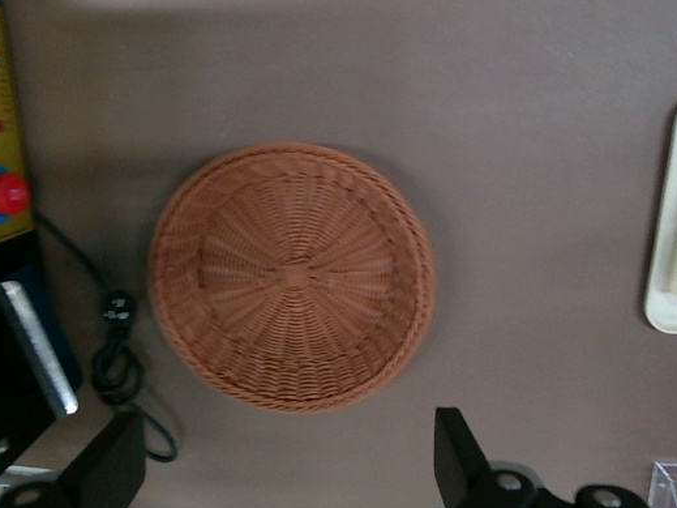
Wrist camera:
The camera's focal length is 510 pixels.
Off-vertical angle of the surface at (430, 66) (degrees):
90
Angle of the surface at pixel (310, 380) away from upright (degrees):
38
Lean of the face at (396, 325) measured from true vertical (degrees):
36
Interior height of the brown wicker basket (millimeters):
44
